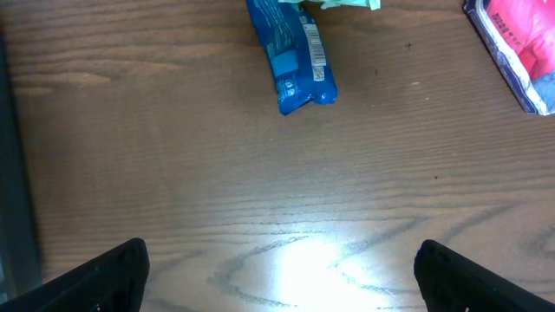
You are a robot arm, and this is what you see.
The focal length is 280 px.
So is the barcode at pixel x=313, y=35 left of the fingers, or right of them? Tell me briefly.
Answer: Looks like right.
Break down the path from the hand to the blue packet at pixel x=284, y=24 into its three gripper-frame parts. Answer in a sentence.
Answer: I'd say 0.2 inches to the right, 2.7 inches up and 7.4 inches forward.
Up or down in my own frame, to aim at the barcode at pixel x=313, y=35? Tell me briefly.
Answer: In the picture, up.
